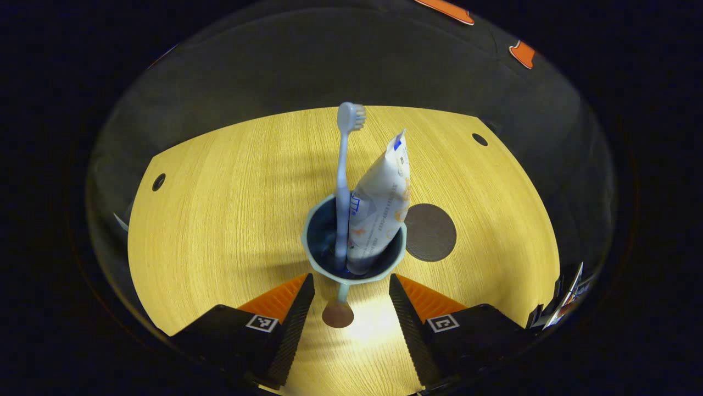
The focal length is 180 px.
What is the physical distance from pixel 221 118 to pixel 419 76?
48.6 cm

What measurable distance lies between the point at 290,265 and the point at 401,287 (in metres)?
0.167

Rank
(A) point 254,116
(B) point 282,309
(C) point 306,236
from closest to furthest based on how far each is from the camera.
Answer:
(B) point 282,309 < (C) point 306,236 < (A) point 254,116

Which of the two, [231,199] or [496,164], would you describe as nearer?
[231,199]

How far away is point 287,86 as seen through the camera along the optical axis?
26.8 centimetres

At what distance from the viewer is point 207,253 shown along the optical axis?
21.3 centimetres

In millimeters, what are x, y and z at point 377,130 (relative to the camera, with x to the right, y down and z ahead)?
(60, -184, 361)

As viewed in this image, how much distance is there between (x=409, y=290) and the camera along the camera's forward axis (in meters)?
0.111

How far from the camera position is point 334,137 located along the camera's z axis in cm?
34.3

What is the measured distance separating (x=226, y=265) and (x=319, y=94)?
1.373 ft

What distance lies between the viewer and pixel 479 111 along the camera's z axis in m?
0.426

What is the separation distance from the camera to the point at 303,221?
0.260 meters

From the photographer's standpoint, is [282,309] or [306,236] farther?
[306,236]

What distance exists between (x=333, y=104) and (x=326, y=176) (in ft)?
0.726

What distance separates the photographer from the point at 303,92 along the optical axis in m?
0.299

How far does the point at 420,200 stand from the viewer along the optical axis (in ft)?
0.950

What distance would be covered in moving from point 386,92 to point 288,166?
0.312m

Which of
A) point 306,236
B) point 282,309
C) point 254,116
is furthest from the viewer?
point 254,116

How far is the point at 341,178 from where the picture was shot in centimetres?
14.5

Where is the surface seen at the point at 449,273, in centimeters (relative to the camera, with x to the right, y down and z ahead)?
(16.3, 13.1, 23.4)

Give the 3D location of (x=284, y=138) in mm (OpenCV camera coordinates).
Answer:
(-140, -156, 334)

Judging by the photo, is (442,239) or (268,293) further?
(442,239)

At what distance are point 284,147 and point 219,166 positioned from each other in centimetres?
15.5
